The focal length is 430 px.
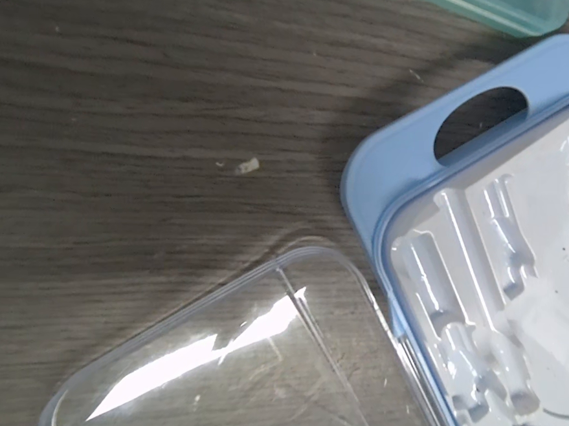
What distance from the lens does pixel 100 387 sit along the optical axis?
5.72 inches

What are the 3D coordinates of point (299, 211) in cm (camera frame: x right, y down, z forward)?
(0.6, 0.0, 14.5)

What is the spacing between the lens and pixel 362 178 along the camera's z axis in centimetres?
13.1

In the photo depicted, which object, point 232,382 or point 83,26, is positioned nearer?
point 83,26

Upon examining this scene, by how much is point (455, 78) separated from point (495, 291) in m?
0.071

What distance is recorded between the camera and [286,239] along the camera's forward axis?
0.146m

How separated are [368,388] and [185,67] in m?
0.119

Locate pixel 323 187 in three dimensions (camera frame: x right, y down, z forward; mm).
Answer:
(14, -8, 144)

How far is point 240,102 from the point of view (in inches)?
5.36

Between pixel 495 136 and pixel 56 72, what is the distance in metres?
0.131

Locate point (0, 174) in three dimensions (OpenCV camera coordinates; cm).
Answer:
(-7.1, -0.9, 13.2)

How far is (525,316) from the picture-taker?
0.141 meters

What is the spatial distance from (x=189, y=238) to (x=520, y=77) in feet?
0.382

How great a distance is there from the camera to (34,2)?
0.125 meters

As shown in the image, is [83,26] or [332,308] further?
[332,308]

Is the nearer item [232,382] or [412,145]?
[412,145]

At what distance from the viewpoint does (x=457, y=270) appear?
13.1 cm

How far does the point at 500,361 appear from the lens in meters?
0.142

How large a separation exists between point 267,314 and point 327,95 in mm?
70

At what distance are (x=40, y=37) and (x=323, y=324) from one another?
111 mm

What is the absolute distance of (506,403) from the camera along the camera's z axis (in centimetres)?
14.7
